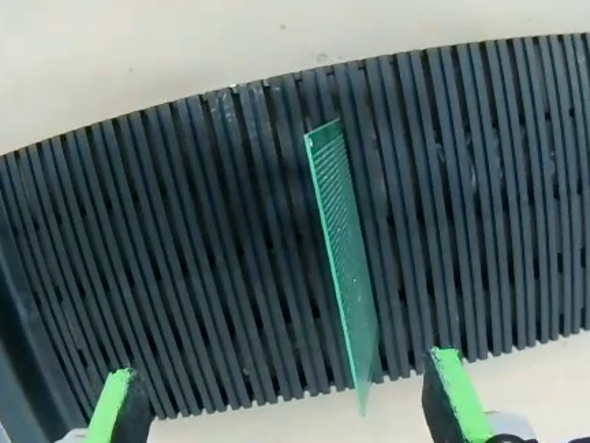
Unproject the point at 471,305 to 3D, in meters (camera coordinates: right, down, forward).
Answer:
(0.099, 0.046, 0.262)

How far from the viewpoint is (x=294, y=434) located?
0.306m

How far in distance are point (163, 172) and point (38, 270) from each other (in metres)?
0.097

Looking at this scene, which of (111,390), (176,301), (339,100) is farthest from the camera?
(176,301)

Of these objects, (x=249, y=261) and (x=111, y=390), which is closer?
(x=111, y=390)

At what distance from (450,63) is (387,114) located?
41 millimetres

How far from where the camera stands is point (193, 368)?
0.271 meters

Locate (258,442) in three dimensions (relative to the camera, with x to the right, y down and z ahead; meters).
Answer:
(-0.025, 0.147, 0.308)

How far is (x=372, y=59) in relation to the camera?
0.232 meters

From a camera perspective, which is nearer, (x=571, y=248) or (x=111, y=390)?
(x=111, y=390)

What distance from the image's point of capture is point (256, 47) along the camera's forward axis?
9.92 inches

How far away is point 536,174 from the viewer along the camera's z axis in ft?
0.796

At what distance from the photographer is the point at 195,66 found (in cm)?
25.4

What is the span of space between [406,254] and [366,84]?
3.56 inches

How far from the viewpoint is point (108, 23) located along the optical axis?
248 mm

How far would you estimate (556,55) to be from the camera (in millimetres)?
228

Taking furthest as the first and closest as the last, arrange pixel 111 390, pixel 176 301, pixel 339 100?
pixel 176 301
pixel 339 100
pixel 111 390

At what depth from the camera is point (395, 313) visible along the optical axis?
26.3 centimetres

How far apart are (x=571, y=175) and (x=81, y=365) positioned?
0.996 ft

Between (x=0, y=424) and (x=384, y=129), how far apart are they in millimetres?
287

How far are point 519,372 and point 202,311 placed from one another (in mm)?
208

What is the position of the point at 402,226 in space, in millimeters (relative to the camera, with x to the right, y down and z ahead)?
(55, 2, 252)
